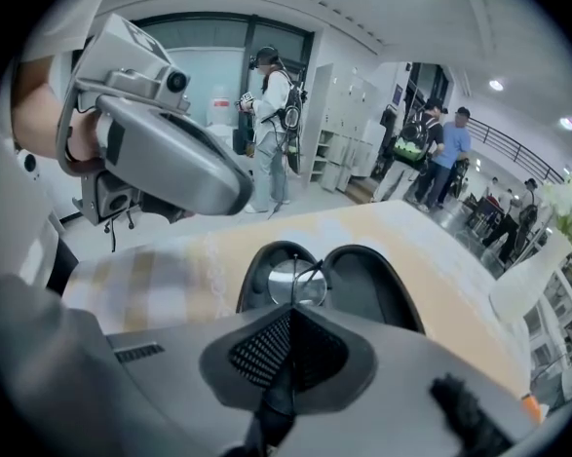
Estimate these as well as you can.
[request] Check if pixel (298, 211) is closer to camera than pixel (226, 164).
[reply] no
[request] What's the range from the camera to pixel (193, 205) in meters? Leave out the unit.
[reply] 0.06
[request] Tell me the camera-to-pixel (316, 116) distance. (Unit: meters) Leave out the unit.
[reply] 1.74
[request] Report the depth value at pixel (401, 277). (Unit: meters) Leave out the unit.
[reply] 0.17
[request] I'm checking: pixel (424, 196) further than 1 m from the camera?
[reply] yes
